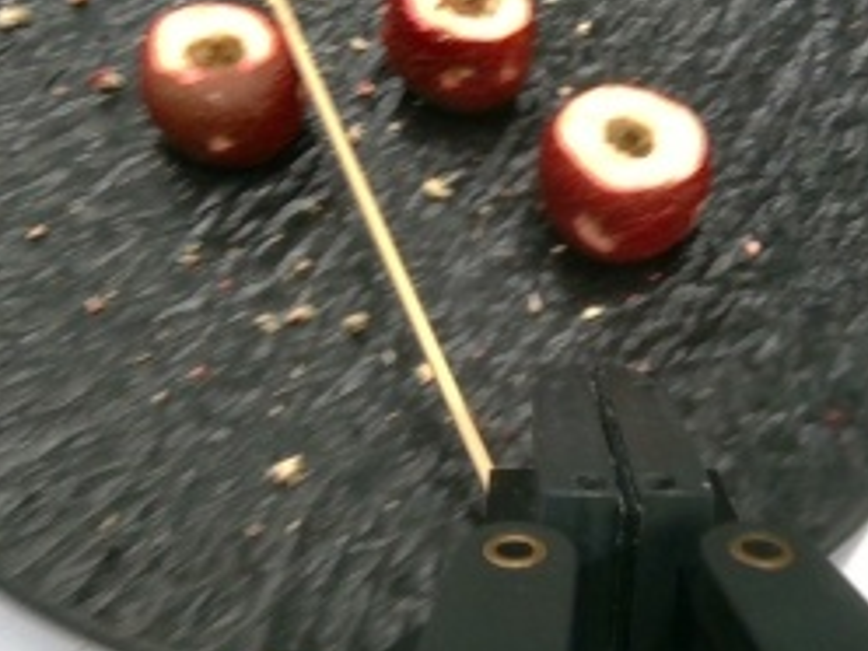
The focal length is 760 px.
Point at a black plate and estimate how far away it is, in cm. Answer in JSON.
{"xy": [68, 432], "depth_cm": 11.3}
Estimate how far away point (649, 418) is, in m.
0.09
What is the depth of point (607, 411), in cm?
9.5
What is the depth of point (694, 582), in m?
0.07
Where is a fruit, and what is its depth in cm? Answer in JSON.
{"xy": [624, 141], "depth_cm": 13.8}
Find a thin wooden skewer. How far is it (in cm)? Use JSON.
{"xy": [309, 68], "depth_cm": 15.4}
